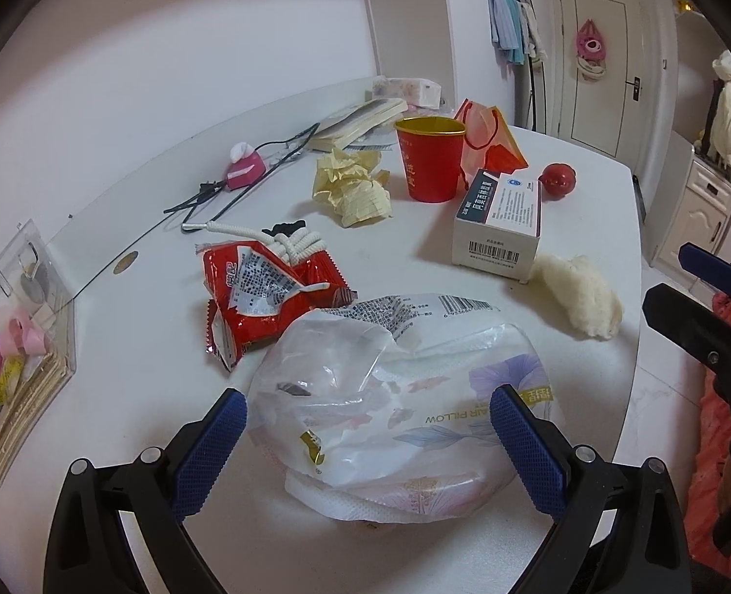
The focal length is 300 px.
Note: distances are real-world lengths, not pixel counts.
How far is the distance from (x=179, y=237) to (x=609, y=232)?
1.691ft

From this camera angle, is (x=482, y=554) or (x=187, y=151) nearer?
(x=482, y=554)

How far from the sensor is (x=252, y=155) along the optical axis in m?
0.415

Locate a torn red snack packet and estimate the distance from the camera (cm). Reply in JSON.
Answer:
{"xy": [265, 294], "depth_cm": 18.3}

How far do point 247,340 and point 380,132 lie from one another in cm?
45.2

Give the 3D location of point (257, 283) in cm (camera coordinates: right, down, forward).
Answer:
(-6.7, -0.9, 17.6)

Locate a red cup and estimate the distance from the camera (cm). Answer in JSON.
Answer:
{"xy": [431, 157], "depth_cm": 25.6}

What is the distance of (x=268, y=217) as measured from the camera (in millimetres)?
323

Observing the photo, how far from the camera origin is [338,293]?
20.4 cm

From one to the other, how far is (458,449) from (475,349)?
0.151ft

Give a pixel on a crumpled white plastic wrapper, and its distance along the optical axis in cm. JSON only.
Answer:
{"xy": [397, 411], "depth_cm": 10.9}

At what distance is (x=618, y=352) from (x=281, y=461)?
0.211 metres

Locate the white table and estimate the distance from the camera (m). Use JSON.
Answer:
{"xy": [139, 367], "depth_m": 0.197}

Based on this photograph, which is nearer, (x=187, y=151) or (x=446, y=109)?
(x=187, y=151)

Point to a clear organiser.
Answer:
(22, 367)

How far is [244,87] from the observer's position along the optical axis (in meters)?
0.405

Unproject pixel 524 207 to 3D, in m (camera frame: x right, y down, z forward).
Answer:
(0.120, -0.069, 0.199)

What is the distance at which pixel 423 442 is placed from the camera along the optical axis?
0.327ft

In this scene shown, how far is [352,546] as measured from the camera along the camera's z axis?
0.340 ft

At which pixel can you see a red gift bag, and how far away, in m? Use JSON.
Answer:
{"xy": [490, 133], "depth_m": 0.281}

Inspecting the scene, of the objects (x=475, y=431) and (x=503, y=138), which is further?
(x=503, y=138)

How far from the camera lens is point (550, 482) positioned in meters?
0.058

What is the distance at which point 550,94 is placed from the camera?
6.246 feet
